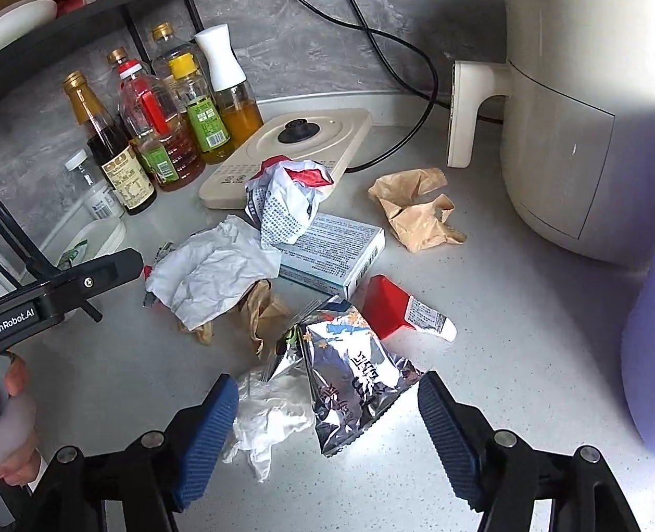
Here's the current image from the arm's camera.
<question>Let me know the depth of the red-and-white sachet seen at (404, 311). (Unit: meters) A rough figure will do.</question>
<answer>Depth: 0.19 meters.</answer>
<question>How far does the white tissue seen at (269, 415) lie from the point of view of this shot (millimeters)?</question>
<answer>171 millimeters from the camera.</answer>
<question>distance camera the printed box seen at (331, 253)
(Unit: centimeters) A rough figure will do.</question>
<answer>The depth is 25 centimeters.</answer>
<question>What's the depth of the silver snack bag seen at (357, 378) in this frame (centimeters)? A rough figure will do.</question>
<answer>Approximately 17 centimeters.</answer>
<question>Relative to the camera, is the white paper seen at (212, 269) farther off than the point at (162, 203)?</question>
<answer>No.</answer>
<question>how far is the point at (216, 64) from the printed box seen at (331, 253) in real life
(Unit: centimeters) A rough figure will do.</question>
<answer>The distance is about 35 centimeters.</answer>
